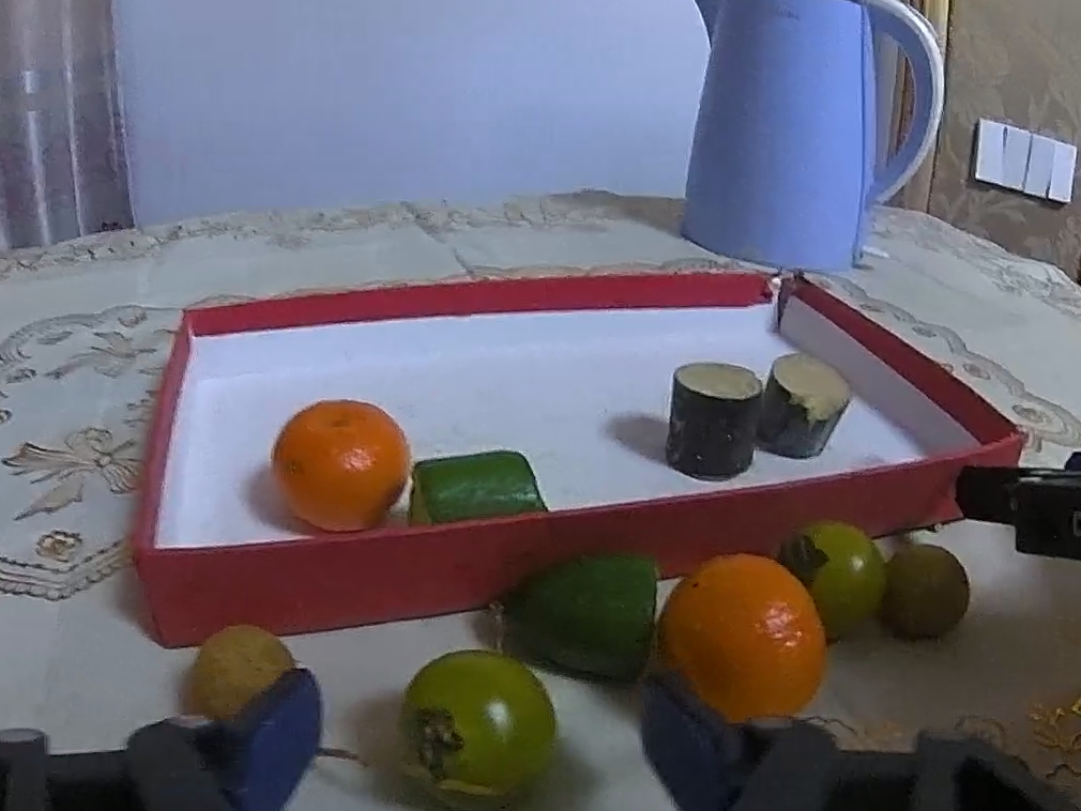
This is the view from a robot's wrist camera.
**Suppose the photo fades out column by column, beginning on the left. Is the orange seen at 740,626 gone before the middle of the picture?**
no

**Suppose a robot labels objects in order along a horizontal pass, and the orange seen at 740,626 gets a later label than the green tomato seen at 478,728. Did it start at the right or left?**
left

